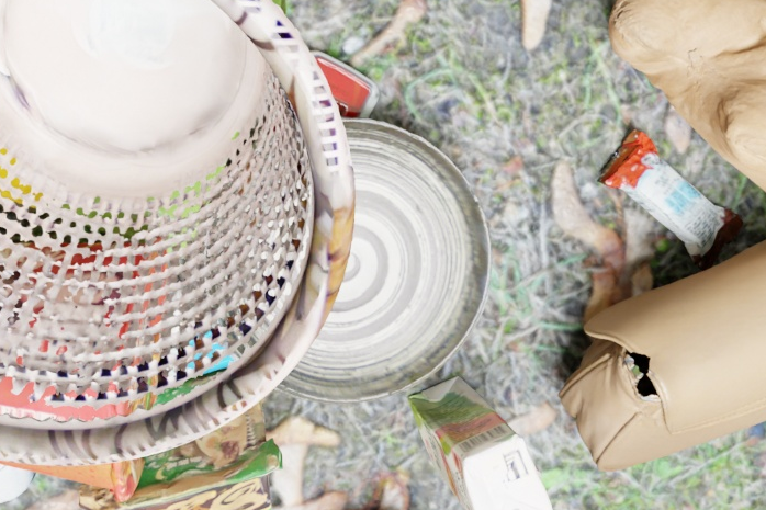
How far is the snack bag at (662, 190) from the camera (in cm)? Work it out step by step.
Edge pixels: (616, 150), (726, 244)
Actual size ≈ 9.5 cm
Apparent size = √((726 - 616)² + (244 - 150)²) = 145 px
Focal length ≈ 1010 px
Depth = focal length × actual size / apparent size = 1010 × 9.5 / 145 = 66.2 cm
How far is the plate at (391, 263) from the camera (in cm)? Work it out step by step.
Edge pixels: (404, 128), (335, 402)
Actual size ≈ 17.3 cm
Apparent size = √((404 - 335)² + (402 - 128)²) = 283 px
Depth = focal length × actual size / apparent size = 1010 × 17.3 / 283 = 61.7 cm
